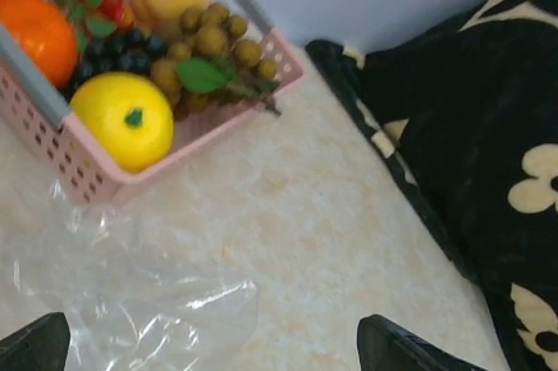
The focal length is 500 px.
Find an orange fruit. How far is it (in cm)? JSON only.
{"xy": [40, 27], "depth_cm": 38.0}
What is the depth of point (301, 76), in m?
0.519
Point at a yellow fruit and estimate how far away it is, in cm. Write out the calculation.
Pixel: (122, 108)
Opposite edges: (96, 76), (163, 157)
Apparent size = √((163 - 96)² + (157 - 76)²) = 105 px
True size ≈ 7.4 cm
Depth = focal length × true size / apparent size = 500 × 7.4 / 105 = 35.2 cm
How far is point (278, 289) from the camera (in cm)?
49.7
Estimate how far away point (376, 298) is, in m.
0.574
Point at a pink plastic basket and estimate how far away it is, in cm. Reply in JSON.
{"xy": [17, 88], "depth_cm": 36.5}
